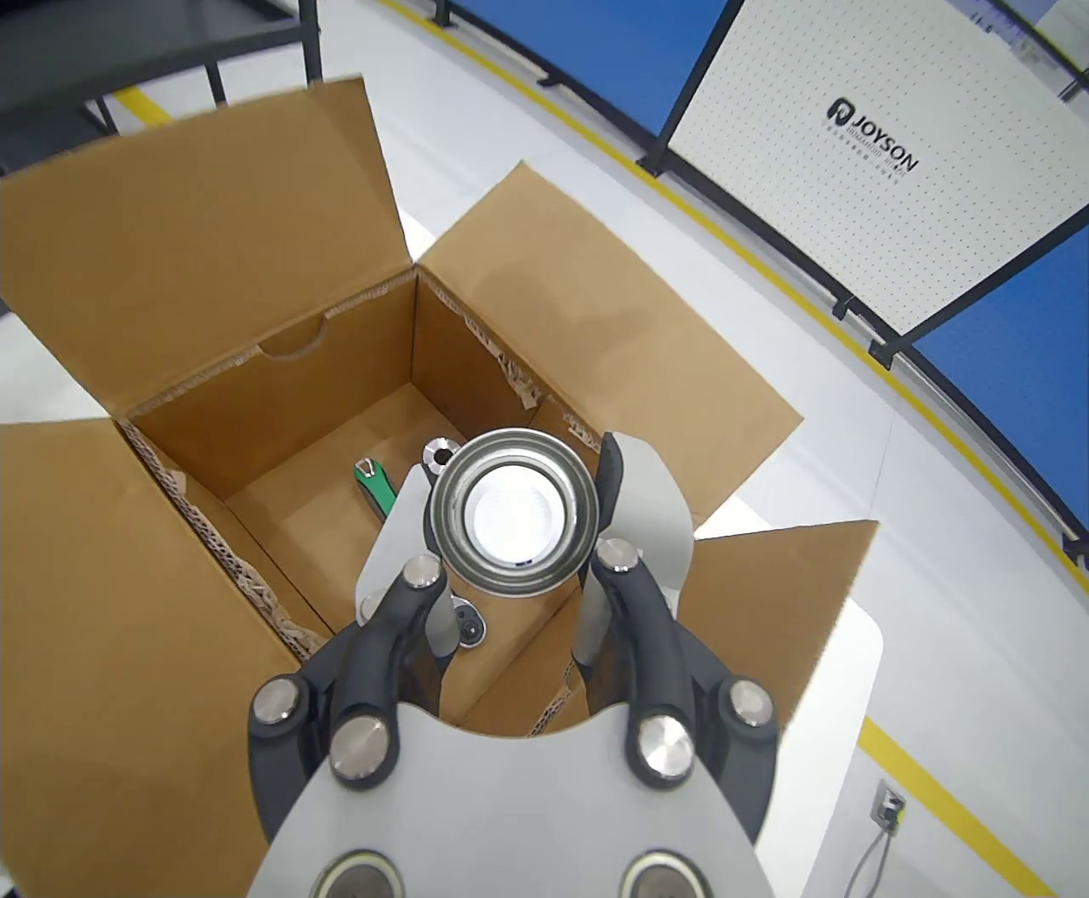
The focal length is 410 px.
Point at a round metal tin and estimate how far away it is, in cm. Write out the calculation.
Location: (512, 500)
Opposite edges: (498, 431), (530, 595)
Size in the image = sqrt((530 - 498)**2 + (595 - 431)**2) = 167 px
True size ~ 3.9 cm
Depth = focal length * true size / size in the image = 410 * 3.9 / 167 = 9.6 cm
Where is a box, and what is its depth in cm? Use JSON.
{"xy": [221, 272], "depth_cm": 23.7}
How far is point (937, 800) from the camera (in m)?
1.051
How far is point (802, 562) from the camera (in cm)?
20.6
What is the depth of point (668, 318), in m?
0.313
